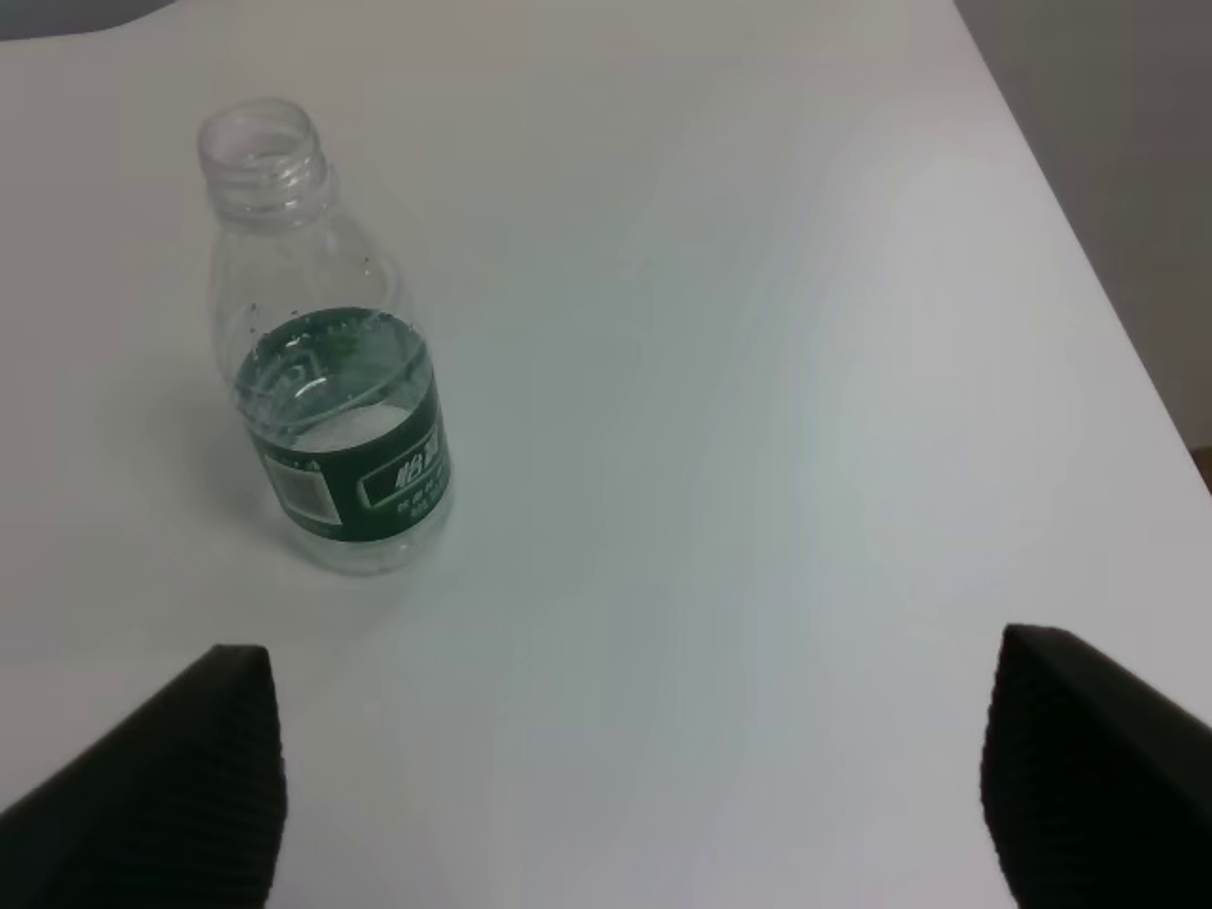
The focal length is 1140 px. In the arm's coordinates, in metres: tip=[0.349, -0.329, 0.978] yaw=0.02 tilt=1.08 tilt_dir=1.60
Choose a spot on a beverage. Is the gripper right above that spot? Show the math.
Beverage: pixel (324, 396)
Where the gripper would land: below the picture
Error right in the picture: about -0.084 m
Error up in the picture: about 0.169 m
Picture right, in the arm's axes = (cos(yaw), sin(yaw)) = (cos(0.02), sin(0.02)) = (1.000, 0.020)
Picture up, in the arm's axes = (-sin(yaw), cos(yaw)) = (-0.020, 1.000)
Move = error right * picture right + error up * picture up = -0.084 * (1.000, 0.020) + 0.169 * (-0.020, 1.000) = (-0.087, 0.167) m
New position = tip + move = (0.349, -0.329) + (-0.087, 0.167) = (0.262, -0.162) m
Distance to move = sqrt((-0.087)^2 + 0.167^2) = 0.188 m
Lined up (within 0.02 m)? 0.188 >= 0.02, so no
